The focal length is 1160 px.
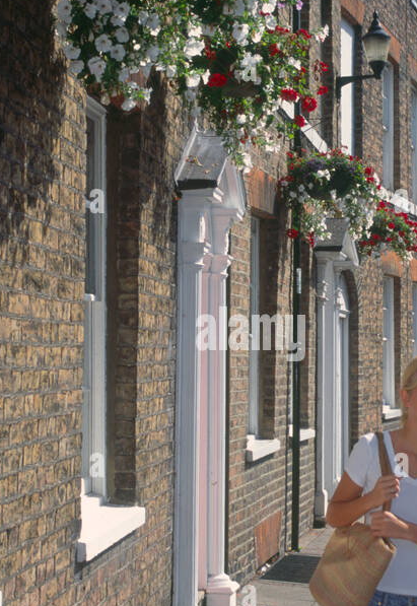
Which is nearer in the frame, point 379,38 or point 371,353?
point 379,38

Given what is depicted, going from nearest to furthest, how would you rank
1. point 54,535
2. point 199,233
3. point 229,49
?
point 54,535, point 229,49, point 199,233

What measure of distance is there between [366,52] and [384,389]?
5.90m

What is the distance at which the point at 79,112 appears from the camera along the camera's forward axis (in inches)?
192

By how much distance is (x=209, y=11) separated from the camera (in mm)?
4781

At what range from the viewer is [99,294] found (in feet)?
19.1

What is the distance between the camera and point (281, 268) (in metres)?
10.8

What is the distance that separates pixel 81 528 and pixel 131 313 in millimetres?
1325

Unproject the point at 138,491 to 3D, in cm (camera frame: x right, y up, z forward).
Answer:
(-36, -97, 591)

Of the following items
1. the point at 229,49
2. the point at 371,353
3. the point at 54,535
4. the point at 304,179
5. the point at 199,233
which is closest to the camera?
the point at 54,535

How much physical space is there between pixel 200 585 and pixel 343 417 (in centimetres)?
659

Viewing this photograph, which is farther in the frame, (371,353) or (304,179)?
(371,353)

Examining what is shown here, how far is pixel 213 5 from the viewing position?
15.7 feet

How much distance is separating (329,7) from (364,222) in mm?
2961

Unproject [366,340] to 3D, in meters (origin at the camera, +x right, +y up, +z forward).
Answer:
(2.02, -0.48, 14.70)

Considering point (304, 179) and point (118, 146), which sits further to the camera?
point (304, 179)

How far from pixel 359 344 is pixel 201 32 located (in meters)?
9.85

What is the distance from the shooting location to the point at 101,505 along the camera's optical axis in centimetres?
577

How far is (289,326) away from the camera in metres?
11.1

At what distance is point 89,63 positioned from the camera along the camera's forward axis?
4462 millimetres

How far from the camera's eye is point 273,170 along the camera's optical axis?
10.5 meters

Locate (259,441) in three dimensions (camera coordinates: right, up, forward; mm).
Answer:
(429, -1167, 9731)

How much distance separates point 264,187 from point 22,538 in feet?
20.5
